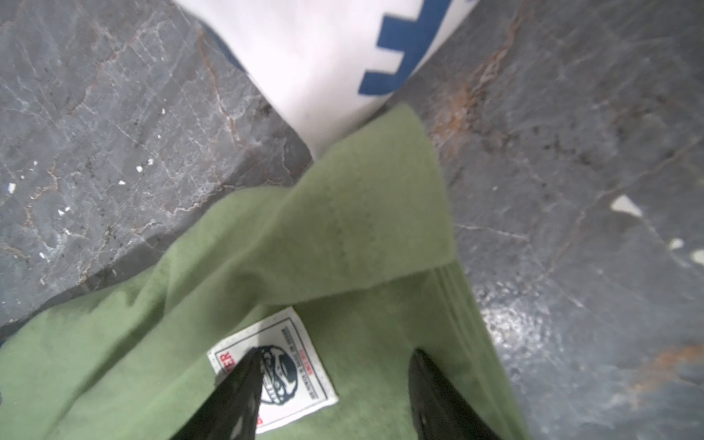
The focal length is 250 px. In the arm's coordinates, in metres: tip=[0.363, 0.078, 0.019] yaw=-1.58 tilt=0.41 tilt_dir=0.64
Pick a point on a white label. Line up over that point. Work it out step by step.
White label: at (304, 343)
Spot straight below the gripper: (335, 360)
Error right in the image: about -0.012 m
Error up in the image: about 0.006 m
Image right, in the arm's axes = (cos(yaw), sin(yaw)) = (cos(-1.58), sin(-1.58)) = (-0.009, -1.000)
Image up, in the arm's axes = (-sin(yaw), cos(yaw)) = (1.000, -0.009)
Move = error right * image right + error up * image up = -0.012 * (-0.009, -1.000) + 0.006 * (1.000, -0.009) = (0.006, 0.012) m
New position = tip + move = (0.363, 0.078) + (0.006, 0.012) = (0.369, 0.090) m
Length of the move = sqrt(0.006^2 + 0.012^2) = 0.013 m
Lined up before moving (within 0.02 m)? 0.013 < 0.02, so yes
